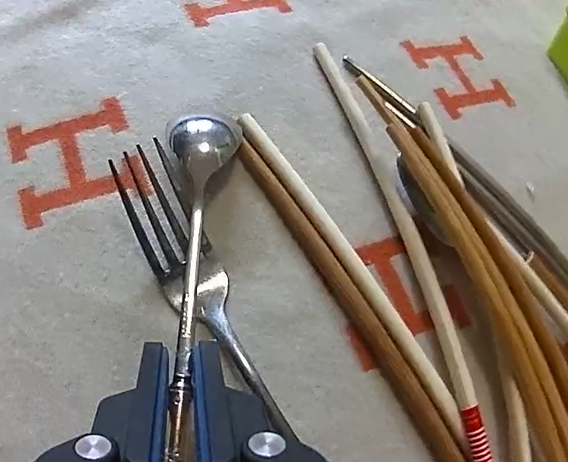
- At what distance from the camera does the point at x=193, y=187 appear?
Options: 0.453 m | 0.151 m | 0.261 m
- 0.151 m
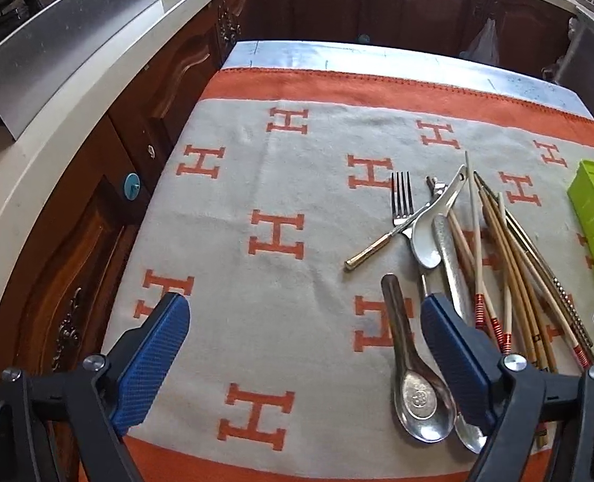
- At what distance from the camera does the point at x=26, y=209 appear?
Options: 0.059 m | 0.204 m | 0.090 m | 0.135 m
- 0.204 m
